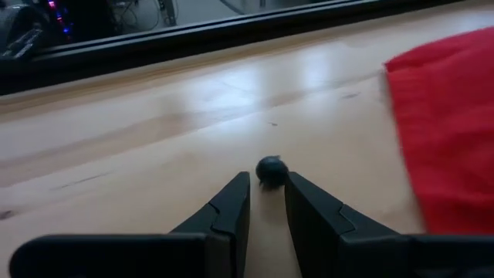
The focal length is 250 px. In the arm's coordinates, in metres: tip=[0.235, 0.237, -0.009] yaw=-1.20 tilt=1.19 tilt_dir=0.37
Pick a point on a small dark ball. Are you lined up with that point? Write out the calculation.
Small dark ball: pixel (269, 170)
Where the gripper would land if it went straight down: (271, 186)
Offset right in the image ~ 0.000 m
Offset up in the image ~ 0.004 m
Image right, in the arm's axes = (cos(yaw), sin(yaw)) = (cos(-1.20), sin(-1.20)) = (0.362, -0.932)
Image up, in the arm's axes = (-sin(yaw), cos(yaw)) = (0.932, 0.362)
Move = offset right * image right + offset up * image up = 0.000 * (0.362, -0.932) + 0.004 * (0.932, 0.362) = (0.004, 0.001) m
Goal = tip + move = (0.235, 0.237) + (0.004, 0.001) = (0.239, 0.238) m
Distance to move = sqrt(0.004**2 + 0.001**2) = 0.004 m
Lined up (within 0.02 m)? 0.004 < 0.02, so yes
